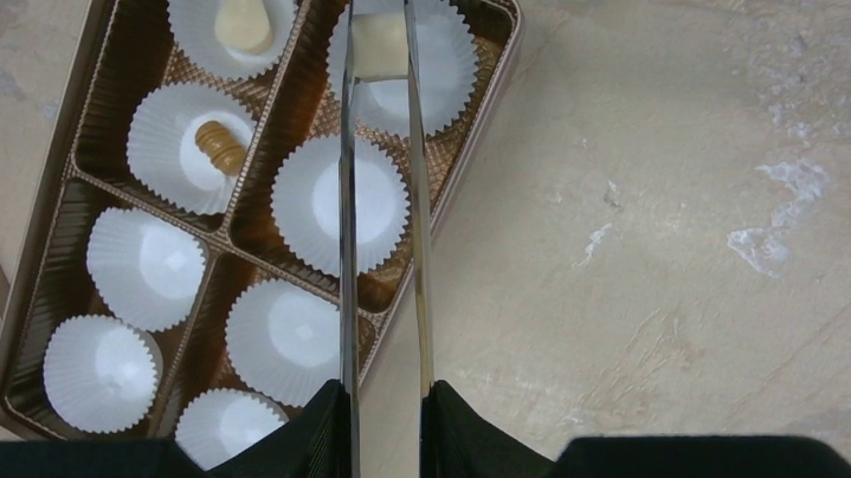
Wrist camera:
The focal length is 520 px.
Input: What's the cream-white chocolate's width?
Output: 1.8 centimetres.
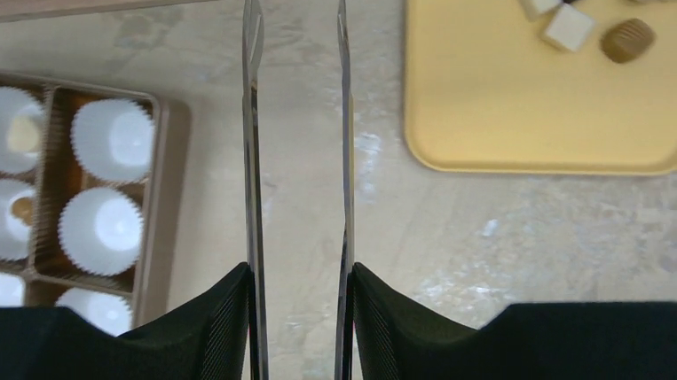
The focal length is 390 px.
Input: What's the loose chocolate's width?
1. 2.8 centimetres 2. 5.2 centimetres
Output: 1.
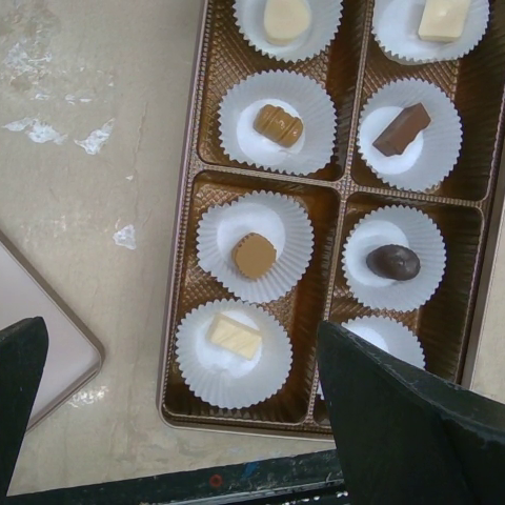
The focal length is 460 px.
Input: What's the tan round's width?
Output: 2.8 centimetres.
